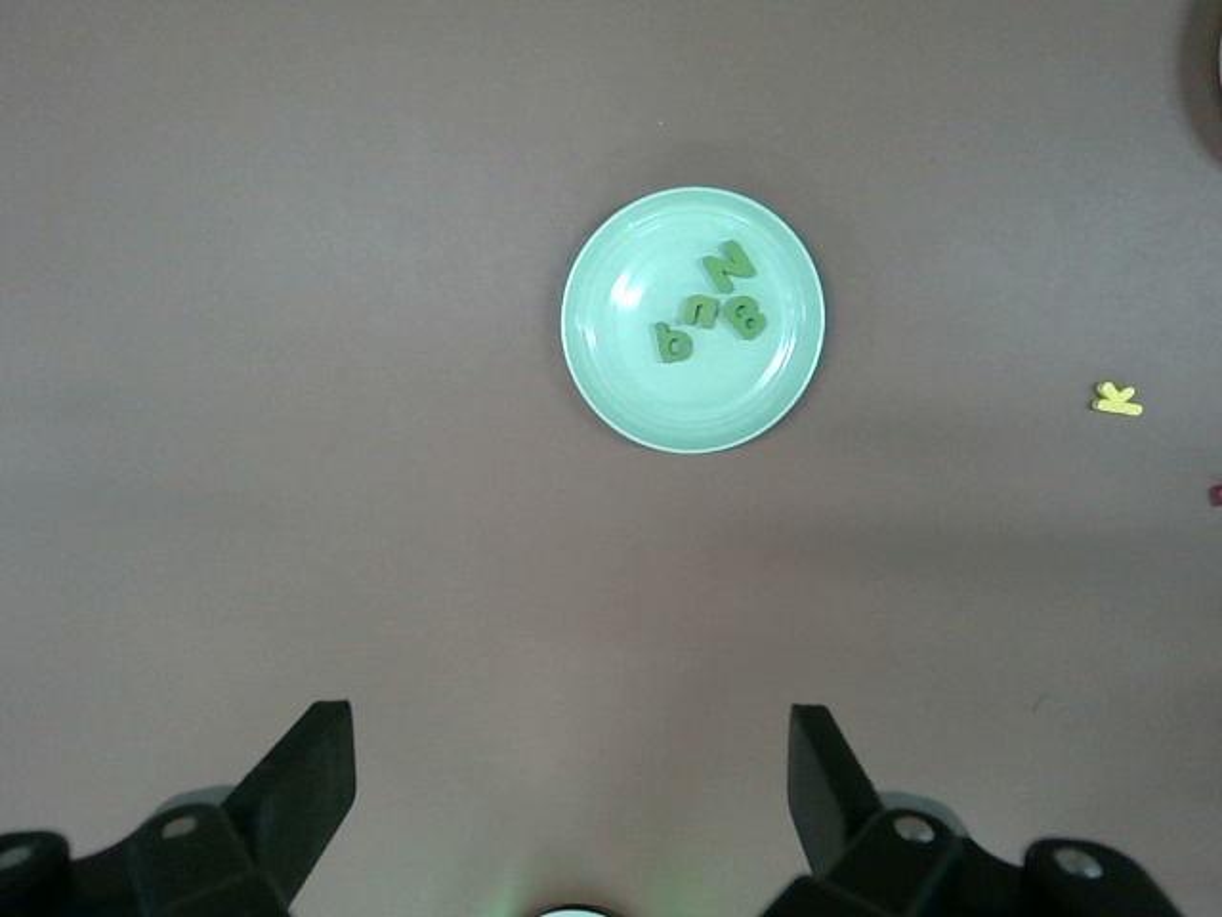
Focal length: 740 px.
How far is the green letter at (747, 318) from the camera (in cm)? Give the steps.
True size ≈ 3.6 cm
Edges: (731, 298), (760, 333)
Size in the image = √((760 − 731)² + (333 − 298)²) = 45 px
Distance from the camera = focal length × true size / size in the image = 740 × 3.6 / 45 = 59.2 cm
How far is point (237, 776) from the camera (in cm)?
69.7
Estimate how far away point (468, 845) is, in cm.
69.2
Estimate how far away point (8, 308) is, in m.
0.627
